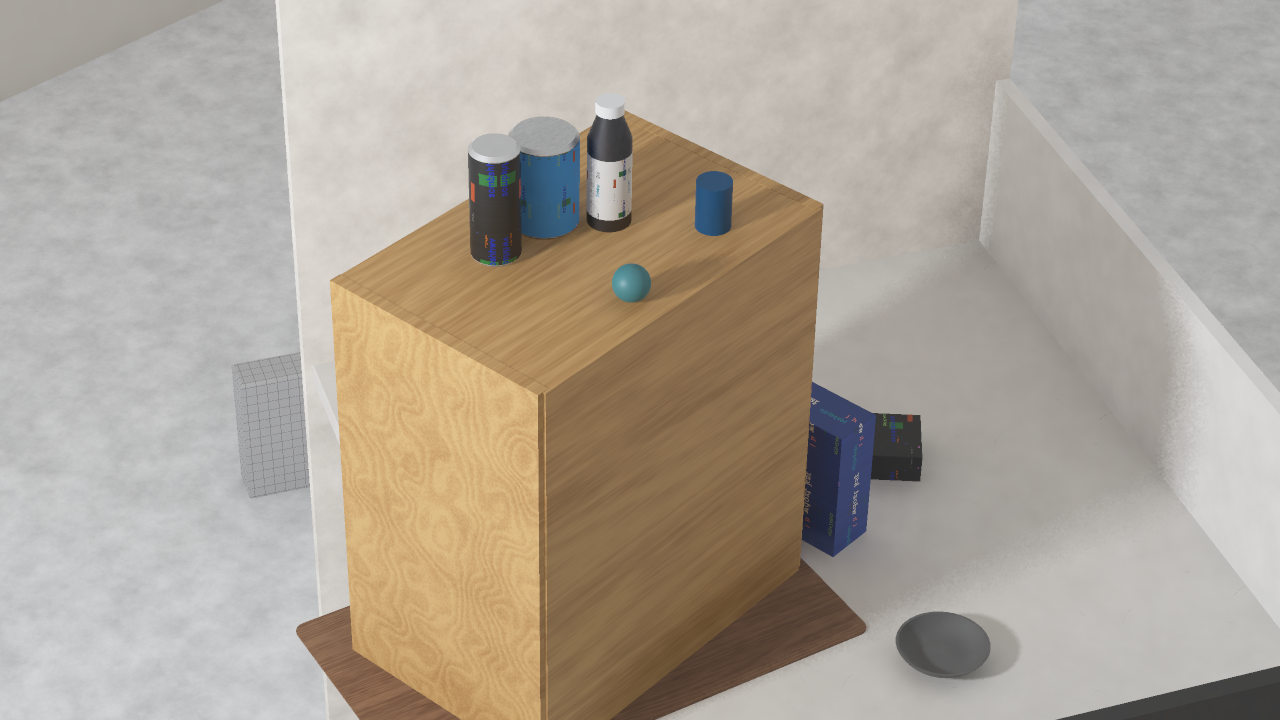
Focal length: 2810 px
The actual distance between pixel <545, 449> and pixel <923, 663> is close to 0.63 m.
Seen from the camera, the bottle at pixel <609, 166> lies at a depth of 2.89 m.
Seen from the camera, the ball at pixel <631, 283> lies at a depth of 2.81 m.
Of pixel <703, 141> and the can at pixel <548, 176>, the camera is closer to the can at pixel <548, 176>.
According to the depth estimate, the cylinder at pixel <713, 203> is 2.91 m from the camera.
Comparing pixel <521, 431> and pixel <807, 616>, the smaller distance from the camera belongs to pixel <521, 431>.
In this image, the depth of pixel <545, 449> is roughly 2.76 m.
